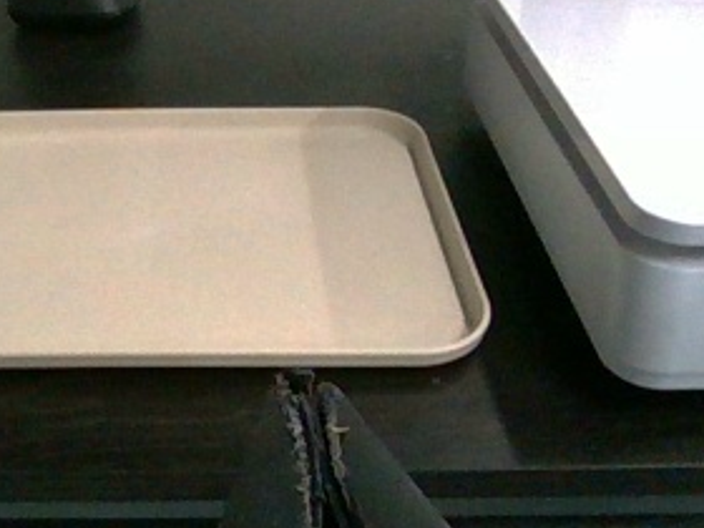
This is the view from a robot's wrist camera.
distance camera the surface at (649, 486)
A. 177.2 cm B. 373.6 cm C. 39.9 cm D. 84.1 cm

C. 39.9 cm

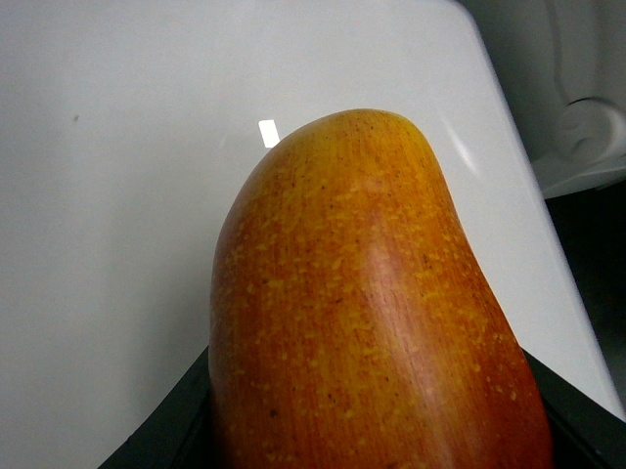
distance camera the surface at (125, 352)
A. 4.4 cm B. 2.7 cm C. 11.6 cm D. 7.1 cm

C. 11.6 cm

